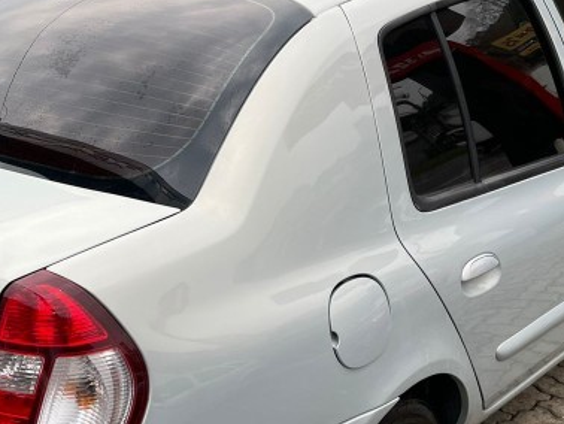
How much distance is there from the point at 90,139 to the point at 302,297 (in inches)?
24.5

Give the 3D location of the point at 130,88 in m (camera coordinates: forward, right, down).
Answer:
(2.25, -0.37, -0.30)

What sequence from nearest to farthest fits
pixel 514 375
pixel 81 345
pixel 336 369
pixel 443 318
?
pixel 81 345 < pixel 336 369 < pixel 443 318 < pixel 514 375

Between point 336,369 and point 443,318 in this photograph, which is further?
point 443,318

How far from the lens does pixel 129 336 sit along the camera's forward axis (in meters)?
1.67

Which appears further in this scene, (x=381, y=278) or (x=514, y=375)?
(x=514, y=375)

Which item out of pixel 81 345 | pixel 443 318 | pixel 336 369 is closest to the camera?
pixel 81 345

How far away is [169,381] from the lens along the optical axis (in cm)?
170

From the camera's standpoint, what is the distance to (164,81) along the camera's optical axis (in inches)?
88.1

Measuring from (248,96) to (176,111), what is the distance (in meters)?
0.17

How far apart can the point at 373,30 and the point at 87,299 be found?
3.58ft

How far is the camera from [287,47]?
2.19 m

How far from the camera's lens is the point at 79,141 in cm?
215

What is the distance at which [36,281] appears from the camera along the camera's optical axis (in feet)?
5.39

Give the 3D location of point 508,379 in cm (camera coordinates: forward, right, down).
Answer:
(285, 68, 51)

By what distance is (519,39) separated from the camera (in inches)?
115

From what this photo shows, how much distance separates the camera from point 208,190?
194cm

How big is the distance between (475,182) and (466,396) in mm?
589

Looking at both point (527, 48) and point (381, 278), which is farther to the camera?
point (527, 48)

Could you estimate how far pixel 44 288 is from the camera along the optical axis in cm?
164

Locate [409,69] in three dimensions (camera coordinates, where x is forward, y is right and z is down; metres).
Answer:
(2.45, 0.32, -0.36)

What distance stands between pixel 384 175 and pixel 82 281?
883 millimetres

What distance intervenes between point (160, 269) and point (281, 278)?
12.0 inches
